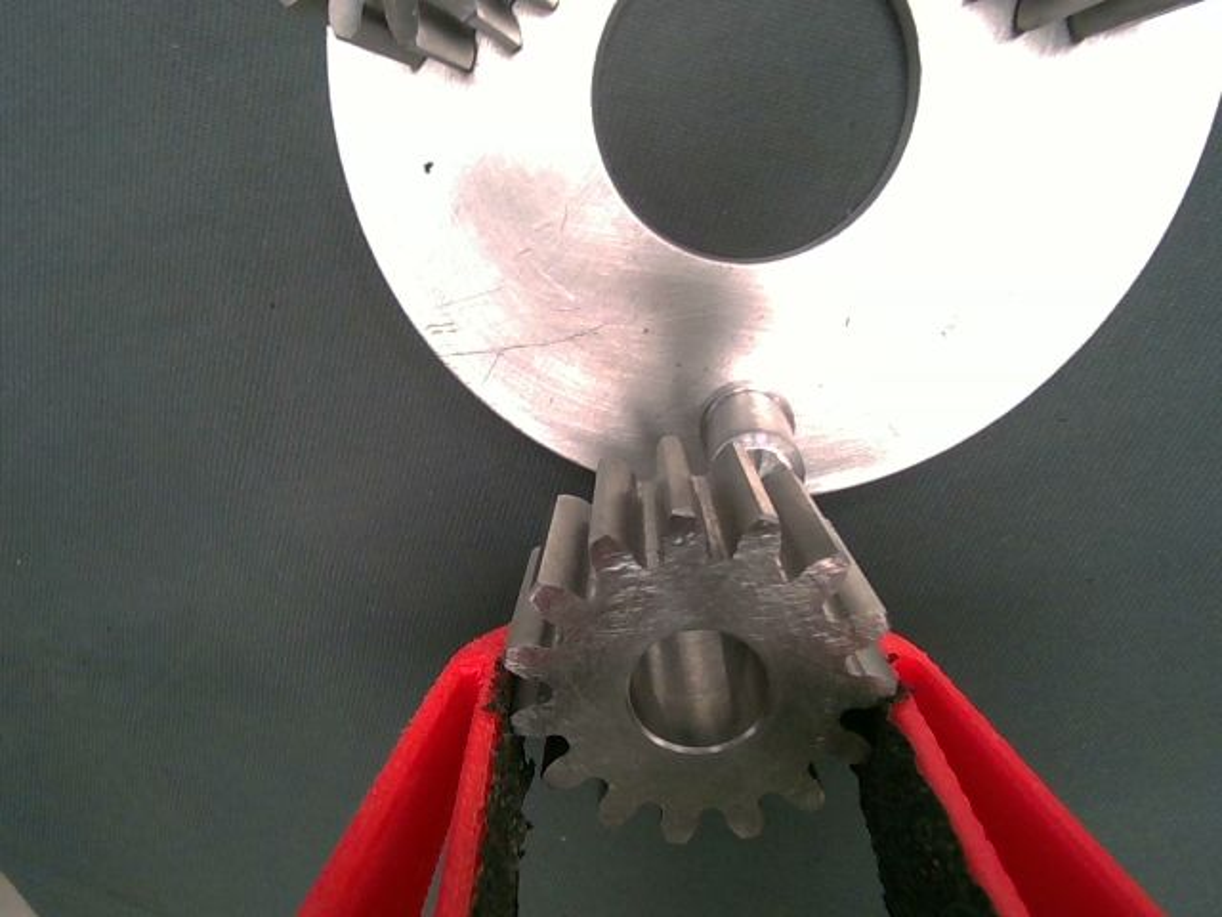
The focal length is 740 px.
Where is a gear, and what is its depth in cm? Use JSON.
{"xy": [707, 612], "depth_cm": 7.4}
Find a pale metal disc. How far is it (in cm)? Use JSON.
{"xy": [1033, 191], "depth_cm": 11.5}
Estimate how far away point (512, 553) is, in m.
0.156
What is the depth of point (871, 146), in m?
0.120
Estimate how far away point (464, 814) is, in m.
0.065
